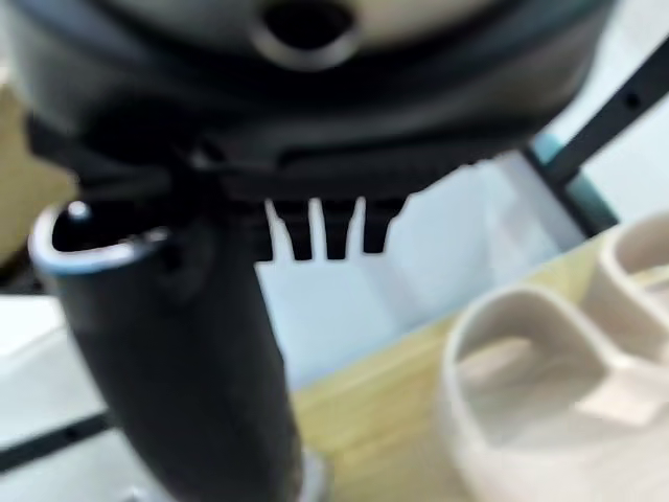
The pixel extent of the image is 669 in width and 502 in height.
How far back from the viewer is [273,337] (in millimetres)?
85

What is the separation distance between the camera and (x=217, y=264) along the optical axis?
6.3cm

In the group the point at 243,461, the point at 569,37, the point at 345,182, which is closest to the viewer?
the point at 569,37

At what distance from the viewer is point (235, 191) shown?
66mm

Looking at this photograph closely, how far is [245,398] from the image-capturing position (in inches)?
3.08

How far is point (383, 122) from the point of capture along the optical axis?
0.162ft

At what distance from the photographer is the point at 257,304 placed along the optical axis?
0.246 ft

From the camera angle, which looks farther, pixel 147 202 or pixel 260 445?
pixel 260 445

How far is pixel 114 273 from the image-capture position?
0.170ft

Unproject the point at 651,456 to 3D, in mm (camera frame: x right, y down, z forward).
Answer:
(156, 96, 149)

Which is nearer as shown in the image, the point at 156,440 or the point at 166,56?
the point at 166,56

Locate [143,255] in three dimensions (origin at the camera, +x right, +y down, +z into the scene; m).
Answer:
(-0.032, -0.001, 0.053)

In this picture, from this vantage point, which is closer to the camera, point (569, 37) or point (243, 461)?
point (569, 37)

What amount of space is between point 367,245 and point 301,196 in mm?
73

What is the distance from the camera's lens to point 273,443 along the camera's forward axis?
3.68 inches

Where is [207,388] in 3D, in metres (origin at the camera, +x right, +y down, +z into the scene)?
(-0.028, 0.029, 0.070)

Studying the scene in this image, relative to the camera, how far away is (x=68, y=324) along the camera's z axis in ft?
0.189

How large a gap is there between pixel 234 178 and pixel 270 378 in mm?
53

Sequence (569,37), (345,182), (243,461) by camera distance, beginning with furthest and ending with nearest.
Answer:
(243,461)
(345,182)
(569,37)

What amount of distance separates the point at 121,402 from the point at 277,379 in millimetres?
36

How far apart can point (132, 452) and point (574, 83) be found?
0.384 feet

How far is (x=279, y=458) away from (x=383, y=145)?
98 millimetres
